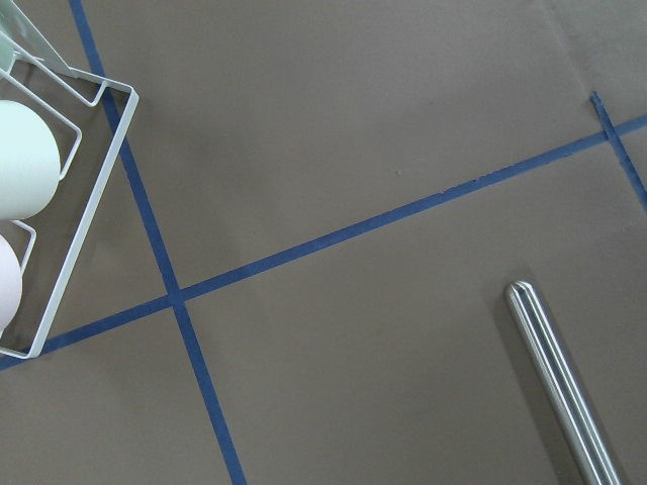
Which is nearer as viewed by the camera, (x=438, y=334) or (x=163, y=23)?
(x=438, y=334)

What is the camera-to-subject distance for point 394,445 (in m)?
0.360

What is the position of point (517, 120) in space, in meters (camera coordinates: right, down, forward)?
(0.168, -0.109, 0.410)

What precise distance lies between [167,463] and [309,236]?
7.93 inches

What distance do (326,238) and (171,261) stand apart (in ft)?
0.408

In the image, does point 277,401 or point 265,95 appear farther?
point 265,95

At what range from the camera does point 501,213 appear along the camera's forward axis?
0.396 m

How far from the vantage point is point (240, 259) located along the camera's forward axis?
1.237 ft

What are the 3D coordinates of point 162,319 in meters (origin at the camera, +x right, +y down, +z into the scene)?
(-0.126, 0.058, 0.365)

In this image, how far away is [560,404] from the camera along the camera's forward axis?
0.363 meters

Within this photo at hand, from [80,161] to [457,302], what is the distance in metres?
0.326

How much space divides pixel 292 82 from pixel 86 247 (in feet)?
0.711

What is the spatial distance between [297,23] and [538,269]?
0.295m

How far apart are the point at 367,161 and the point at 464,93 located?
0.108 metres

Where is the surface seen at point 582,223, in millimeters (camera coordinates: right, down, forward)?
(219, -18, 398)

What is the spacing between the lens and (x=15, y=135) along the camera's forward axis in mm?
271

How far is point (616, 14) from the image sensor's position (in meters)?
0.434

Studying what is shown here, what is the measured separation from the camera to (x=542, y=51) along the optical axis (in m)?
0.423

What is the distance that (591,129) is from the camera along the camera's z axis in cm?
41.3

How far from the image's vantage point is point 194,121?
15.49 inches

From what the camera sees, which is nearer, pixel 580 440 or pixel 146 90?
pixel 580 440
